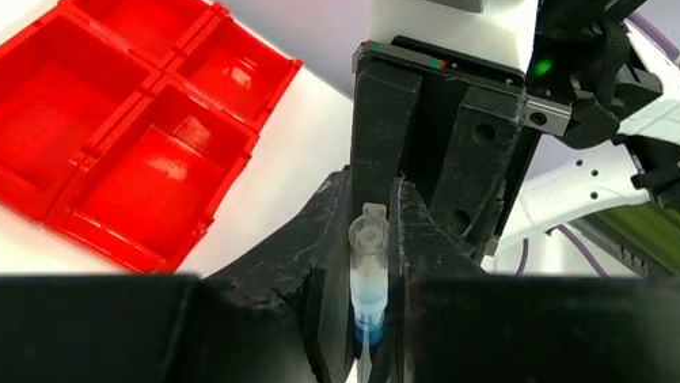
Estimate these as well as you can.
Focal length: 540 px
the red four-compartment tray @ x=111, y=121 left or right of hand ... left
the red four-compartment tray @ x=111, y=121 approach depth from fingertips (centimeters) ... 23.8
